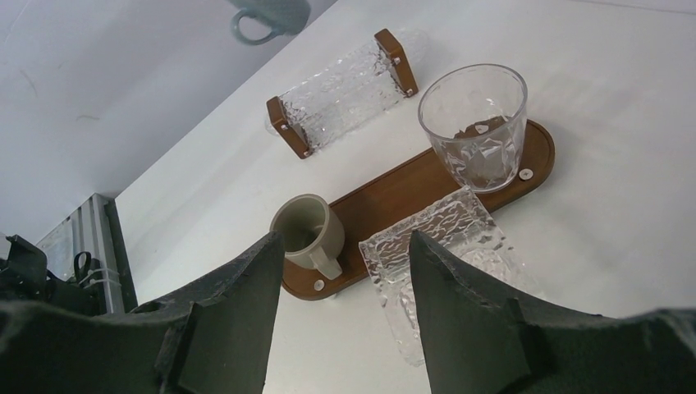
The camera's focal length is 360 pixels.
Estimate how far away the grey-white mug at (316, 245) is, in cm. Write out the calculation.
Physical span ≈ 8.9 cm
Endpoints: (288, 202), (337, 276)
Span in the image = sqrt((337 - 288)^2 + (276 - 202)^2) = 89 px
Depth = focal length * physical span / span in the image = 360 * 8.9 / 89 = 36.0 cm
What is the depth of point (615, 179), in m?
0.311
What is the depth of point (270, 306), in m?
0.123
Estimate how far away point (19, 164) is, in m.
0.645
